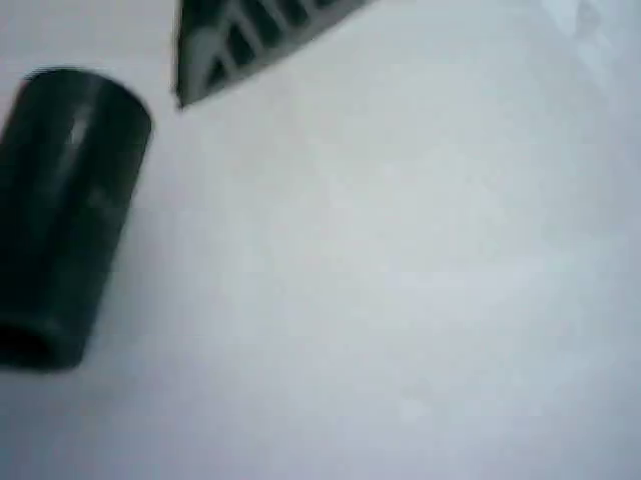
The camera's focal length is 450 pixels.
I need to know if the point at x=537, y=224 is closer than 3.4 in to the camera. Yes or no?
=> no
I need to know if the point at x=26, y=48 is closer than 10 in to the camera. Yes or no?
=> yes
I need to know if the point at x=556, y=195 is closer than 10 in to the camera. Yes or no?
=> yes
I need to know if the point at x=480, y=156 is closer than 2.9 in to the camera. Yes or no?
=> no
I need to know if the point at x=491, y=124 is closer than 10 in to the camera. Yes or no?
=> yes
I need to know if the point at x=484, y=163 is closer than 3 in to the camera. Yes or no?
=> no
